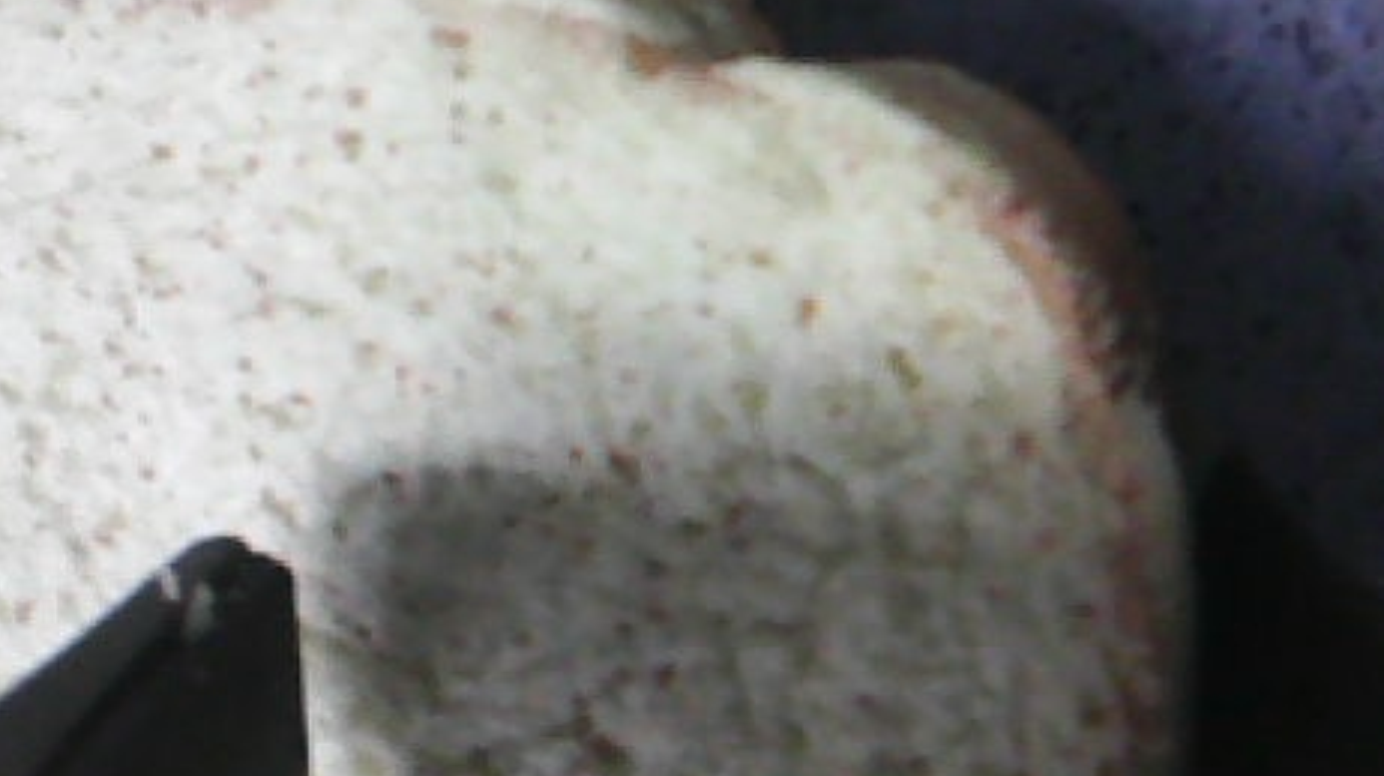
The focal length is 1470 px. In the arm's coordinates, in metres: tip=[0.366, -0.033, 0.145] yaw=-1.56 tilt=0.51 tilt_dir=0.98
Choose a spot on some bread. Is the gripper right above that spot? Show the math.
Bread: pixel (669, 385)
Spot straight below the gripper: (735, 634)
Gap right in the picture ≈ -0.004 m
Gap up in the picture ≈ 0.020 m
Picture right, in the arm's axes = (cos(yaw), sin(yaw)) = (cos(-1.56), sin(-1.56)) = (0.011, -1.000)
Picture up, in the arm's axes = (-sin(yaw), cos(yaw)) = (1.000, 0.011)
Move = gap right · picture right + gap up · picture up = -0.004 · (0.011, -1.000) + 0.020 · (1.000, 0.011) = (0.020, 0.004) m
New position = tip + move = (0.366, -0.033) + (0.020, 0.004) = (0.386, -0.029) m
Distance to move = √(0.020² + 0.004²) = 0.02040 m
Lined up (within 0.02 m)? 0.02040 ≥ 0.02, so no
